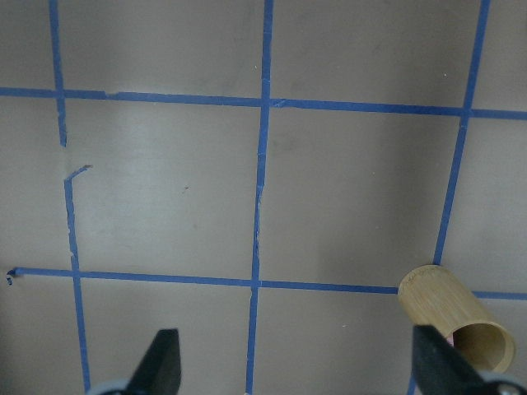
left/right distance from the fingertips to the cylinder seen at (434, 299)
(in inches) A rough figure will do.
Probably 7 in right.
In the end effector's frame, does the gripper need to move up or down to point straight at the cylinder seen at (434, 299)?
It's down in the gripper's frame.
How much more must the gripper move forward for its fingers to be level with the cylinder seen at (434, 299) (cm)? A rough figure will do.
27 cm forward.
